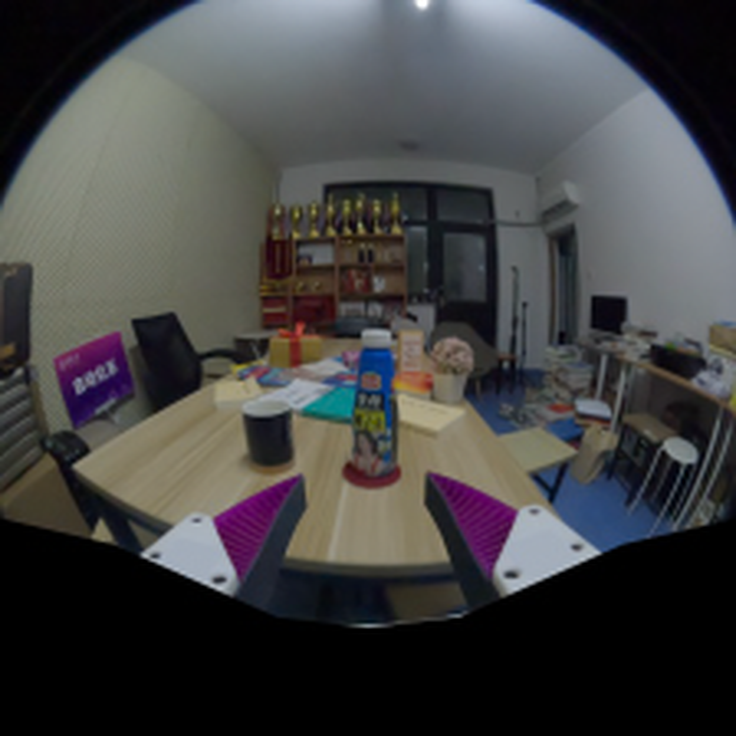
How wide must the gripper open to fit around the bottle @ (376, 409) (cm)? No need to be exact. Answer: 5 cm.
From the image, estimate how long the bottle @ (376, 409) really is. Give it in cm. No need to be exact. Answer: 22 cm.
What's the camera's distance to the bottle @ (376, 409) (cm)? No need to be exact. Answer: 39 cm.
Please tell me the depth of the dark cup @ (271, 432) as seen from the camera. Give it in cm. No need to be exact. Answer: 40 cm.
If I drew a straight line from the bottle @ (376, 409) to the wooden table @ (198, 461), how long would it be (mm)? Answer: 328 mm.
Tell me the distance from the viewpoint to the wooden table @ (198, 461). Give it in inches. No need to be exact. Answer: 16 in.
